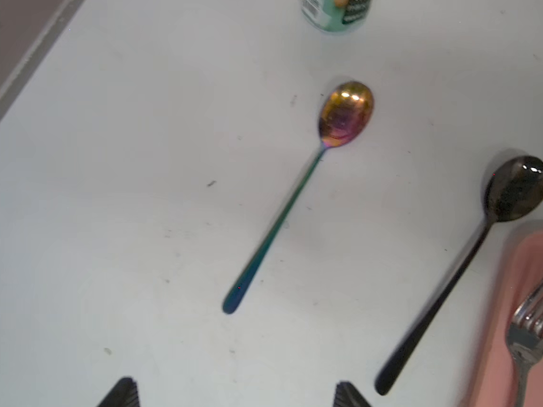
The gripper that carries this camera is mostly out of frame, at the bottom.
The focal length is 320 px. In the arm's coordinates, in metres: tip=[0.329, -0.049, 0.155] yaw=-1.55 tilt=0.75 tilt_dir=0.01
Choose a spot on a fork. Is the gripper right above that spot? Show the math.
Fork: at (537, 318)
Where the gripper would land: (238, 344)
Error right in the image ≈ 0.213 m
Error up in the image ≈ 0.016 m
Image right, in the arm's axes = (cos(yaw), sin(yaw)) = (cos(-1.55), sin(-1.55)) = (0.021, -1.000)
Image up, in the arm's axes = (-sin(yaw), cos(yaw)) = (1.000, 0.021)
Move = error right * image right + error up * image up = 0.213 * (0.021, -1.000) + 0.016 * (1.000, 0.021) = (0.020, -0.213) m
New position = tip + move = (0.329, -0.049) + (0.020, -0.213) = (0.349, -0.262) m
Length of the move = sqrt(0.020^2 + (-0.213)^2) = 0.214 m
Lined up (within 0.02 m)? 0.214 >= 0.02, so no
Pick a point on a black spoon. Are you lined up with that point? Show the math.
Black spoon: at (521, 180)
Where the gripper would land: (238, 344)
Error right in the image ≈ 0.222 m
Error up in the image ≈ 0.112 m
Image right, in the arm's axes = (cos(yaw), sin(yaw)) = (cos(-1.55), sin(-1.55)) = (0.021, -1.000)
Image up, in the arm's axes = (-sin(yaw), cos(yaw)) = (1.000, 0.021)
Move = error right * image right + error up * image up = 0.222 * (0.021, -1.000) + 0.112 * (1.000, 0.021) = (0.117, -0.220) m
New position = tip + move = (0.329, -0.049) + (0.117, -0.220) = (0.446, -0.269) m
Length of the move = sqrt(0.117^2 + (-0.220)^2) = 0.249 m
Lined up (within 0.02 m)? 0.249 >= 0.02, so no
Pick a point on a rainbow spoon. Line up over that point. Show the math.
Rainbow spoon: at (347, 110)
Where the gripper would land: (238, 344)
Error right in the image ≈ 0.092 m
Error up in the image ≈ 0.172 m
Image right, in the arm's axes = (cos(yaw), sin(yaw)) = (cos(-1.55), sin(-1.55)) = (0.021, -1.000)
Image up, in the arm's axes = (-sin(yaw), cos(yaw)) = (1.000, 0.021)
Move = error right * image right + error up * image up = 0.092 * (0.021, -1.000) + 0.172 * (1.000, 0.021) = (0.174, -0.088) m
New position = tip + move = (0.329, -0.049) + (0.174, -0.088) = (0.503, -0.137) m
Length of the move = sqrt(0.174^2 + (-0.088)^2) = 0.195 m
Lined up before the move (within 0.02 m)? 0.195 >= 0.02, so no
